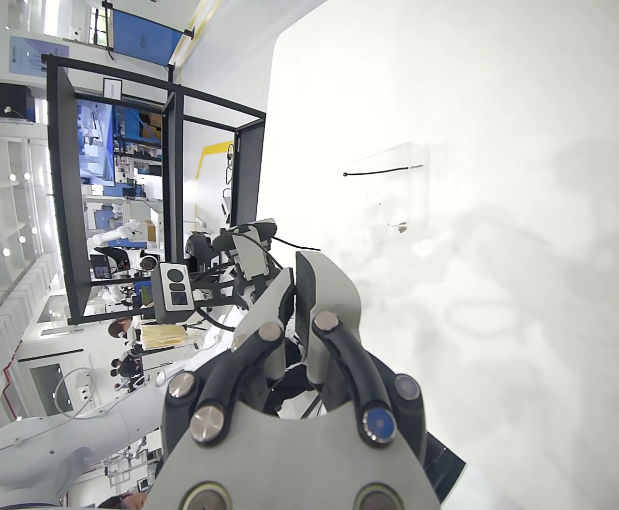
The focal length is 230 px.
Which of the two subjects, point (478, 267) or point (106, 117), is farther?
point (106, 117)

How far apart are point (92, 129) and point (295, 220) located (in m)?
4.370

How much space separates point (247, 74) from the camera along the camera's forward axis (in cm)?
205.2

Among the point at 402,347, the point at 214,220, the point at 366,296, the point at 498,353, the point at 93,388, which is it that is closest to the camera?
the point at 498,353

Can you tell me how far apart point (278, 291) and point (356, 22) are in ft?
1.533

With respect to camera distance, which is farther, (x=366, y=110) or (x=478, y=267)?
(x=366, y=110)

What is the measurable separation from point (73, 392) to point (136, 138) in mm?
4191

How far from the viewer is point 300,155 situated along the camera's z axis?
47.8 cm

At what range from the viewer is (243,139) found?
3.499 ft

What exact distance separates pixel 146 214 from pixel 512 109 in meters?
4.219

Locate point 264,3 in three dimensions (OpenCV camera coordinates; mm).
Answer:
(-326, -2123, 1790)

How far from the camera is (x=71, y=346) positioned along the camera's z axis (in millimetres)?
3483

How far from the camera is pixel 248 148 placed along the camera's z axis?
1.023 metres

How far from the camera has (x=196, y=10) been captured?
2925mm

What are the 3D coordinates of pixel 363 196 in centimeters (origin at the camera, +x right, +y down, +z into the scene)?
(9.4, -8.8, 36.0)

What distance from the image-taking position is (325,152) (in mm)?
420

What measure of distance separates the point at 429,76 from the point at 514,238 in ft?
0.712

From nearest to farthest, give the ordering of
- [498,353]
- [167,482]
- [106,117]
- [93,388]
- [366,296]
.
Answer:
[167,482] < [498,353] < [366,296] < [106,117] < [93,388]

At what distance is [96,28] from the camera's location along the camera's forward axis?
9.818 feet

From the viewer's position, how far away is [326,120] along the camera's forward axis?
0.411 m

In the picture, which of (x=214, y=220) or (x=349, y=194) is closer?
(x=349, y=194)

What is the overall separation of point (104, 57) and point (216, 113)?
2688 millimetres

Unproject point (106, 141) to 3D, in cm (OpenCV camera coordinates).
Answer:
(-293.5, -167.2, 327.9)
